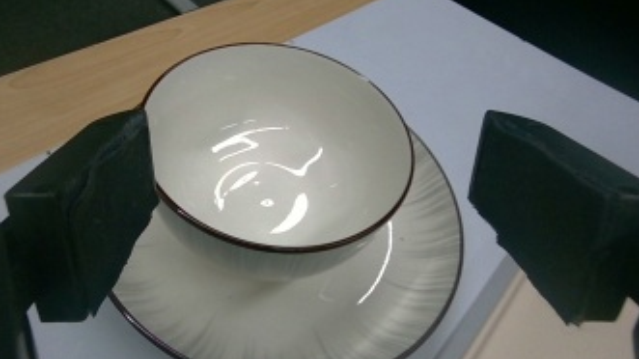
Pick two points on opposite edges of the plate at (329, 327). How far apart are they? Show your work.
True size ~ 14.9 cm
Edge pixels: (143, 335), (459, 233)
Apparent size = sqrt((459 - 143)**2 + (335 - 233)**2) = 332 px
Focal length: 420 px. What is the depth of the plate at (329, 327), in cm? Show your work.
Depth = focal length * true size / apparent size = 420 * 14.9 / 332 = 18.8 cm
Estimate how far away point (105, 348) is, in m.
0.177
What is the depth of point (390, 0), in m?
0.412
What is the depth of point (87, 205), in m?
0.071
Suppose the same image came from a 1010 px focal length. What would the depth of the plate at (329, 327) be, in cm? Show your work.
Depth = focal length * true size / apparent size = 1010 * 14.9 / 332 = 45.3 cm
